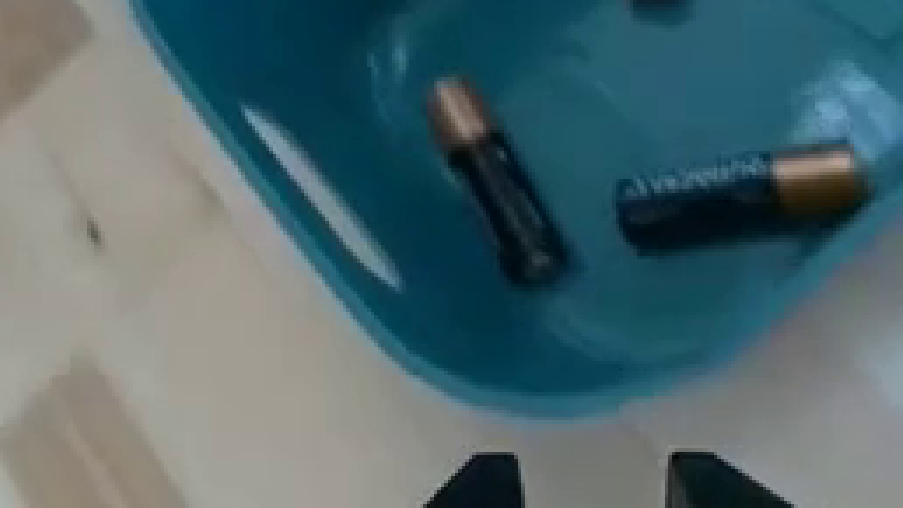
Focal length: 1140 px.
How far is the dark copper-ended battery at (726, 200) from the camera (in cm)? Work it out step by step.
Physical size ≈ 4.9 cm
Endpoints: (621, 217), (867, 178)
Size in the image = √((867 − 621)² + (217 − 178)²) = 249 px
Depth = focal length × physical size / size in the image = 1140 × 4.9 / 249 = 22.4 cm
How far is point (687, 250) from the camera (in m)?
0.24
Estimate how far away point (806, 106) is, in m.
0.24
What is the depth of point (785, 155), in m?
0.23
